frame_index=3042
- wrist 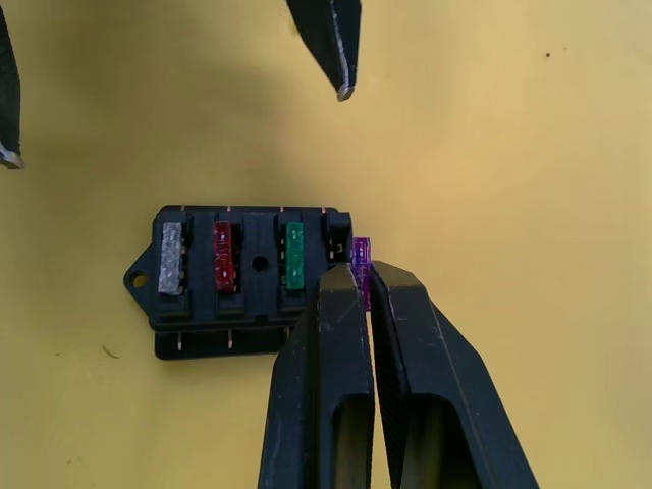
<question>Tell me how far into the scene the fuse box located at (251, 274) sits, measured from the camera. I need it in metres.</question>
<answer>~0.133m</answer>
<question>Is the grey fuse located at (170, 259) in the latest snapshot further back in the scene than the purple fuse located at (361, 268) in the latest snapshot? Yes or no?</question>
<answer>Yes</answer>
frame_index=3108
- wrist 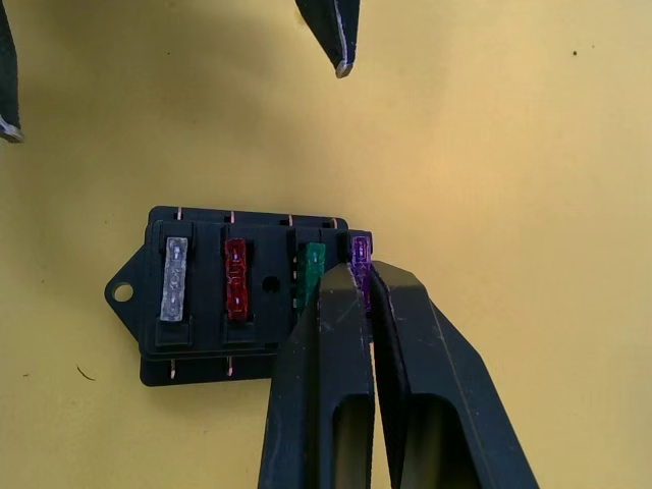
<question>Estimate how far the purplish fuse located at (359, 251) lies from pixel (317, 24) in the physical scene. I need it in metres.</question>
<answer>~0.061m</answer>
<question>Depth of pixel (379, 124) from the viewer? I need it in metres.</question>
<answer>~0.157m</answer>
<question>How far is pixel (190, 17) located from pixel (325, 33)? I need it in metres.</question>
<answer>~0.076m</answer>
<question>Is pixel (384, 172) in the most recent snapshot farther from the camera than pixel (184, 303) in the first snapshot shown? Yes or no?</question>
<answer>Yes</answer>
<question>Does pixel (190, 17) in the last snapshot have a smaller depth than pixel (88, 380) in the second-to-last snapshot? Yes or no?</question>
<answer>No</answer>
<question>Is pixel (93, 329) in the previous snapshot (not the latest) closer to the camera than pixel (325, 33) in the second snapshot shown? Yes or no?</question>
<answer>No</answer>
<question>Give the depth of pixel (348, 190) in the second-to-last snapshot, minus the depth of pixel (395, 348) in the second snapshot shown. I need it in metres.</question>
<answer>0.095m</answer>
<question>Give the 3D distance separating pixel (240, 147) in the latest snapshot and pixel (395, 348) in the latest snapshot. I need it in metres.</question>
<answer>~0.100m</answer>
